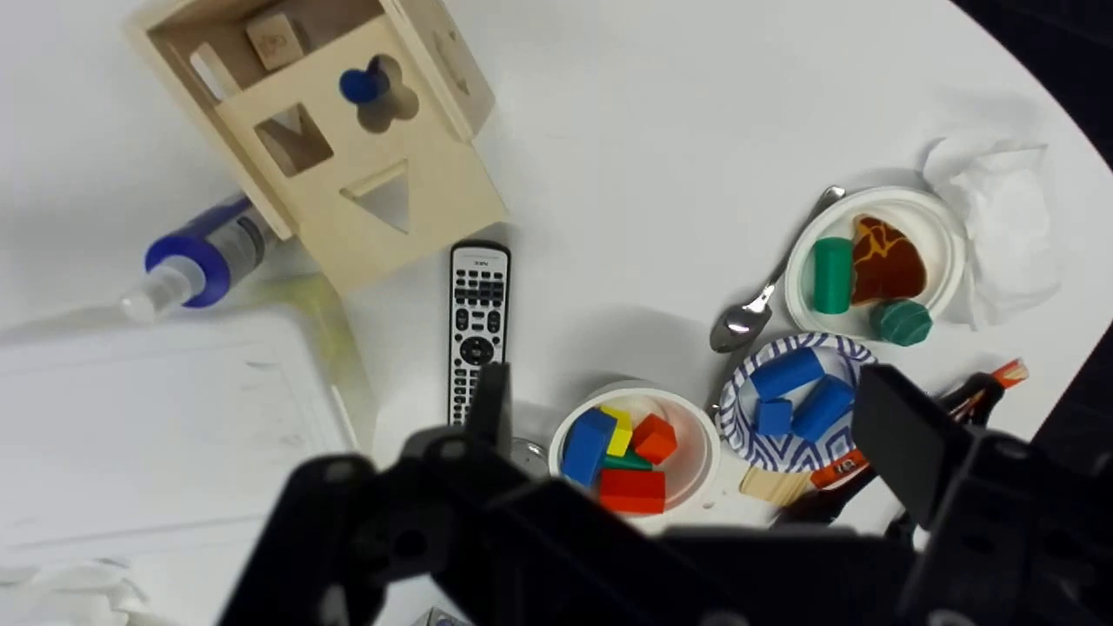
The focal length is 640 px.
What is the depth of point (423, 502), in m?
0.112
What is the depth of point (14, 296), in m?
0.554
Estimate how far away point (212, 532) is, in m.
0.520
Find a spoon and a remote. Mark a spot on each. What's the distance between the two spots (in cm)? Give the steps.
Spoon: at (743, 323), depth: about 57.6 cm
Remote: at (479, 303), depth: about 54.3 cm
Gap in the image plane: about 23.5 cm
Depth gap = 57.6 - 54.3 = 3.3 cm
Straight-line distance = sqrt(gap in the image plane^2 + depth gap^2) = sqrt(23.5^2 + 3.3^2) = 23.7 cm
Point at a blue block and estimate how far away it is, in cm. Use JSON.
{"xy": [588, 446], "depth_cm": 55.7}
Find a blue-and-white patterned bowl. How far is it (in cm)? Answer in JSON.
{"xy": [787, 457], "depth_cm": 61.3}
